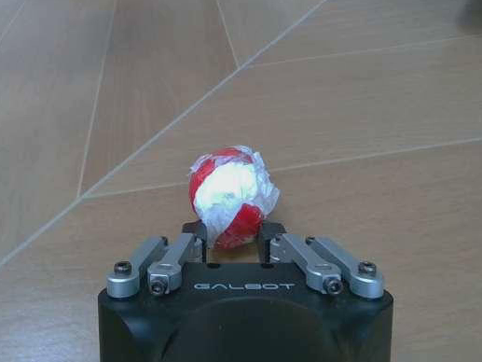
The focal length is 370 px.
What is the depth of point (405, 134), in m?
0.281
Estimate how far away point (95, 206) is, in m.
0.259
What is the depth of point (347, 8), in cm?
43.9
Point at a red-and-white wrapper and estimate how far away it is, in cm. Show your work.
Position in the image: (232, 191)
Endpoints: (194, 214), (269, 177)
Apparent size = sqrt((269 - 194)**2 + (214 - 177)**2) = 84 px
Actual size ~ 4.5 cm
Distance = focal length * actual size / apparent size = 370 * 4.5 / 84 = 19.8 cm
